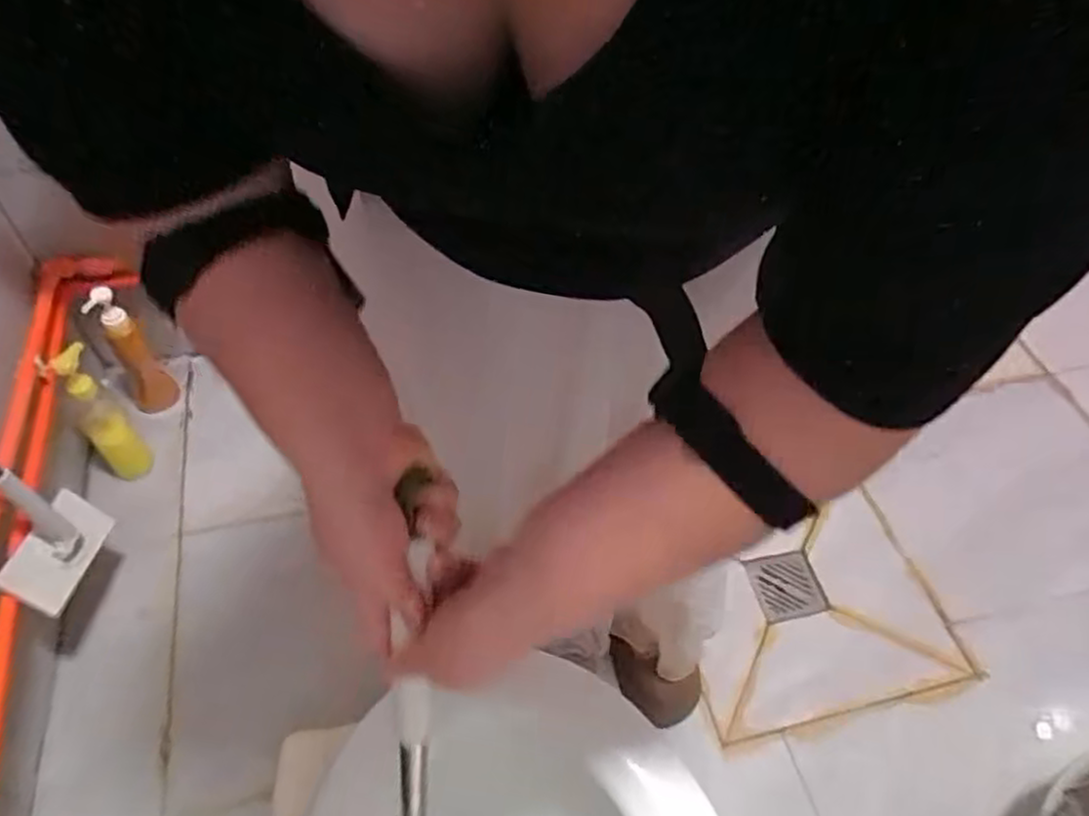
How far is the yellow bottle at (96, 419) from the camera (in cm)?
110.9
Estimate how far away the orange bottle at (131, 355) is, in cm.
116.5
